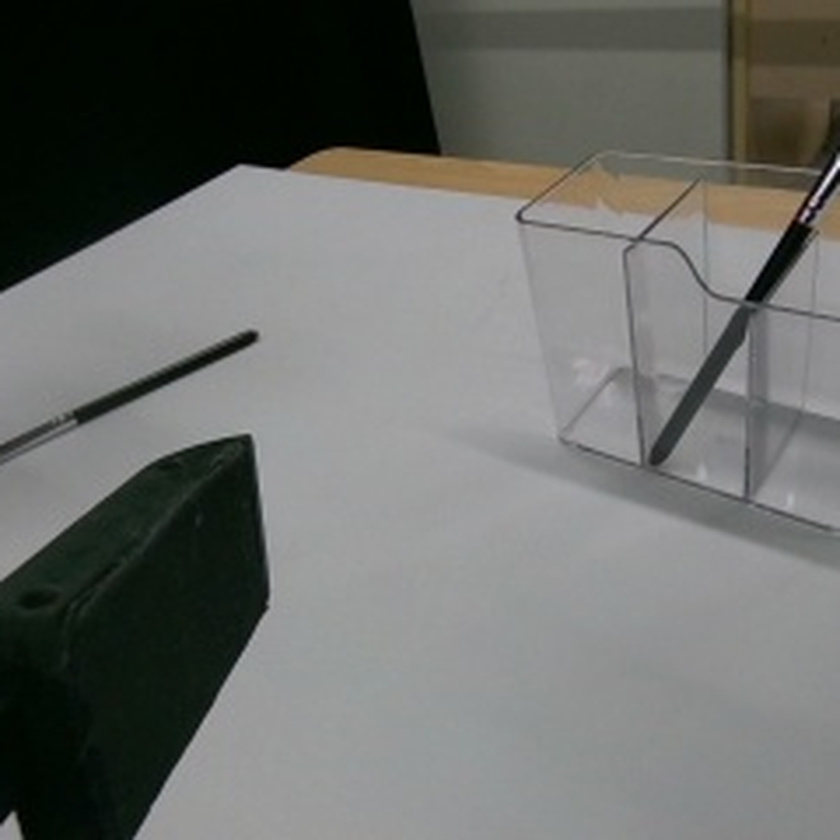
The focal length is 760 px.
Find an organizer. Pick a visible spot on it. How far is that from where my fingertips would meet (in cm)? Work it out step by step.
Where the fingertips would meet: at (586, 477), depth: about 11.2 cm
Organizer: at (649, 236), depth: about 24.2 cm
Forward = object depth - fingertip depth = 24.2 - 11.2 = 13.0 cm
Right of the fingertips: about 3.0 cm
Down from the fingertips: about -6.7 cm
Distance = sqrt(forward^2 + right^2 + down^2) = sqrt(13.0^2 + 3.0^2 + (-6.7)^2) = 14.9 cm
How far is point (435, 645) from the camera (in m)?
0.250
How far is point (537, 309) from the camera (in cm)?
27.6
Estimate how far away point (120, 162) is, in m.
1.341
